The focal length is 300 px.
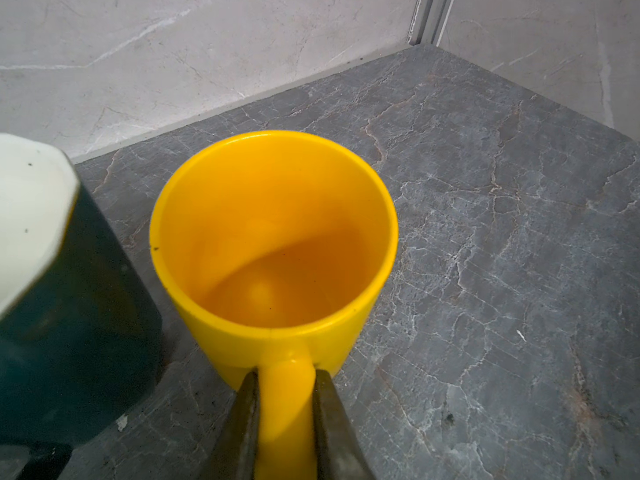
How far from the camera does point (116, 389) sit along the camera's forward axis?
112mm

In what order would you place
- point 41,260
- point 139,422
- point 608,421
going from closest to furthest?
point 41,260
point 139,422
point 608,421

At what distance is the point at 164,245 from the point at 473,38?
0.508 meters

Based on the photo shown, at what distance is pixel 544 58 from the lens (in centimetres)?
38.5

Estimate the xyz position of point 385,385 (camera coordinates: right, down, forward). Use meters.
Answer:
(0.033, 0.072, 0.166)

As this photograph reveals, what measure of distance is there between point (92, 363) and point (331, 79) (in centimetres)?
34.8

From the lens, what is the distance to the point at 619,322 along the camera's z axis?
0.201m

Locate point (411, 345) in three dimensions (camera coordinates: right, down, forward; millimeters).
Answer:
(51, 56, 180)

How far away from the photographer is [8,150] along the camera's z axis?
8.8 centimetres

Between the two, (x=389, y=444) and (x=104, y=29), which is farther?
(x=104, y=29)

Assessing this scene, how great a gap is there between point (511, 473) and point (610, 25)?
419 millimetres

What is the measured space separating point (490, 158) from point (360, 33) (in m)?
0.244

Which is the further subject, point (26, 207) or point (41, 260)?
point (26, 207)

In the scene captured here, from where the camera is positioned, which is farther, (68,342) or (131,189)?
(131,189)

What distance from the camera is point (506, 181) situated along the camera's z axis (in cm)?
26.7

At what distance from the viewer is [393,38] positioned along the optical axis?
441 millimetres

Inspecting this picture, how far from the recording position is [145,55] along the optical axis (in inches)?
9.95

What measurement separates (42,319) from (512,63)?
0.528 metres

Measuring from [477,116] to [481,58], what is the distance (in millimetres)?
176

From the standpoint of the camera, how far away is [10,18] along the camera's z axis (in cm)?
18.5

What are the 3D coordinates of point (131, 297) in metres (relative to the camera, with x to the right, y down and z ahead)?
(-0.071, 0.020, 0.105)

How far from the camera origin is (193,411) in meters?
0.149

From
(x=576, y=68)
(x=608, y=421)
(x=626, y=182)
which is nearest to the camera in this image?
(x=608, y=421)
